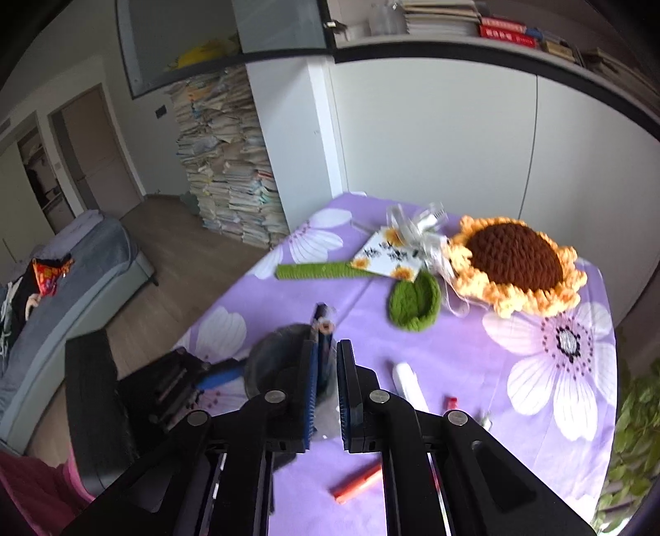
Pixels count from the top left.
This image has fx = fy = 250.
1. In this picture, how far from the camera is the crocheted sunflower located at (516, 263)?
It's about 8.9 inches away.
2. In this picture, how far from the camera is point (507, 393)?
It's about 7.8 inches away.
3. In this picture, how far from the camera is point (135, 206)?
It's about 108.9 inches away.
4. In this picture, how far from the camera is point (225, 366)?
It's about 7.1 inches away.
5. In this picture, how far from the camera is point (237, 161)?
It's about 39.8 inches away.
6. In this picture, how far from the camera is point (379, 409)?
It's about 2.9 inches away.
